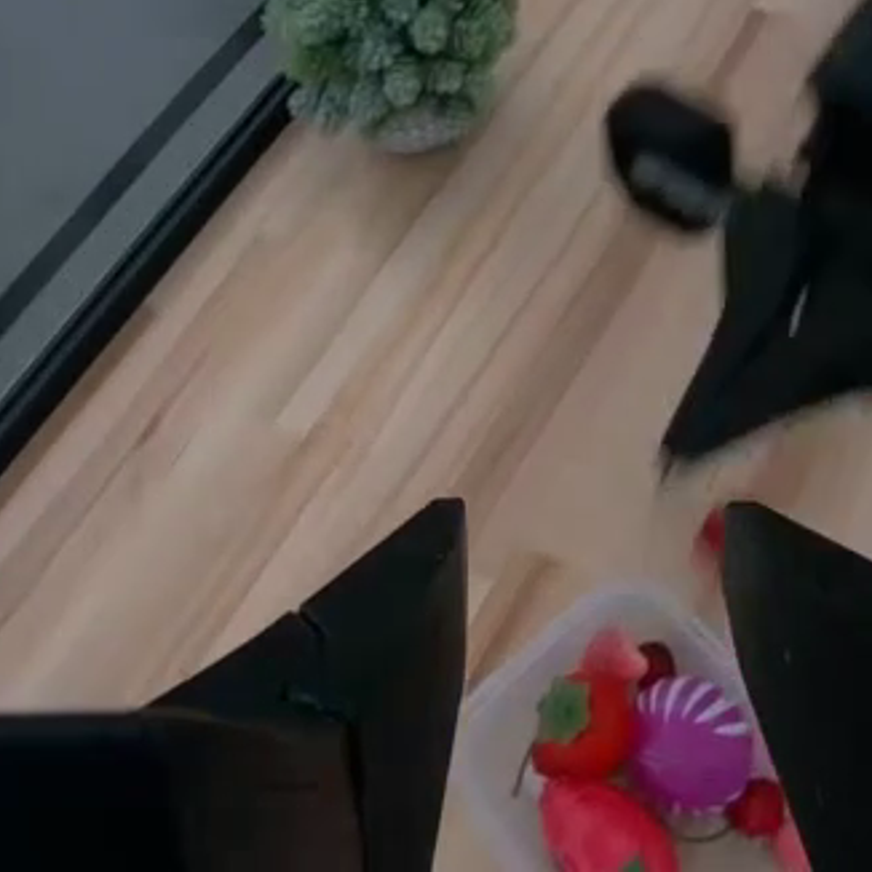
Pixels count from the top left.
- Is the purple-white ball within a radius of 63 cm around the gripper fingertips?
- yep
